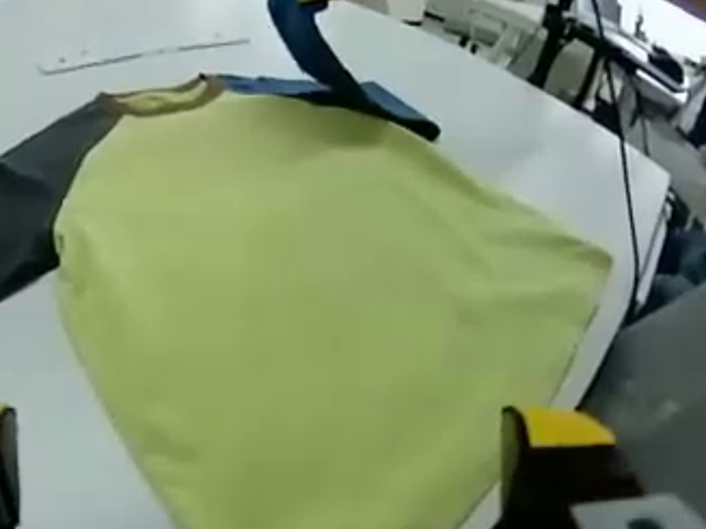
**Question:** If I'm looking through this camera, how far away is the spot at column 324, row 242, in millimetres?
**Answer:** Looks like 298 millimetres.

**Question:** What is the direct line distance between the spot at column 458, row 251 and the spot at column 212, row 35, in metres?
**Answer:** 0.490 metres or so.

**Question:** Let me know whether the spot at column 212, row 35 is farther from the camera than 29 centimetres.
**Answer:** Yep

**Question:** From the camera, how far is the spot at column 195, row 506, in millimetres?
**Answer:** It's 162 millimetres away.

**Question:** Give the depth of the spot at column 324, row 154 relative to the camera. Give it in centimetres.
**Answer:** The spot at column 324, row 154 sits about 37.9 centimetres away.

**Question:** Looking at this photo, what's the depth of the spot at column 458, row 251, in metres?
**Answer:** Close to 0.330 metres.

